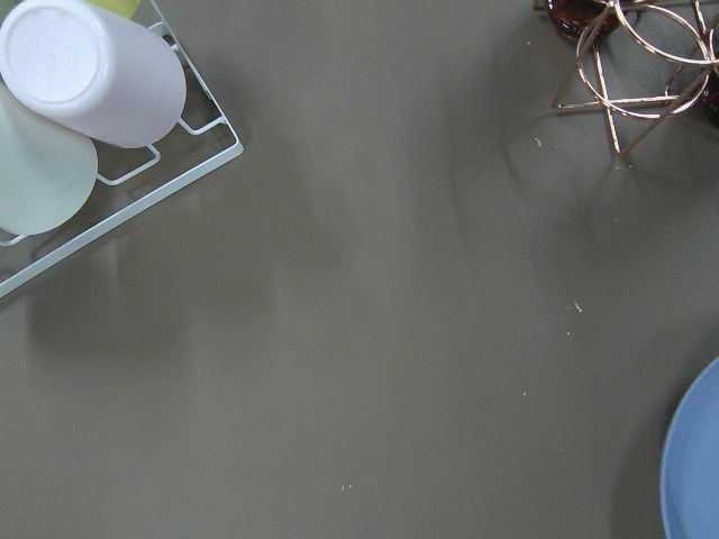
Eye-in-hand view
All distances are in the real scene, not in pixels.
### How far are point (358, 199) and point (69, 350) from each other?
approx. 23.9 centimetres

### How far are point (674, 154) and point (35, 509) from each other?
approx. 52.2 centimetres

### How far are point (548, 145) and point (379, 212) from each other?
approx. 13.8 centimetres

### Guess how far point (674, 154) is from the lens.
approx. 38.9 centimetres

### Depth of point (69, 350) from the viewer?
approx. 37.9 centimetres

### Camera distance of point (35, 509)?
approx. 35.5 centimetres

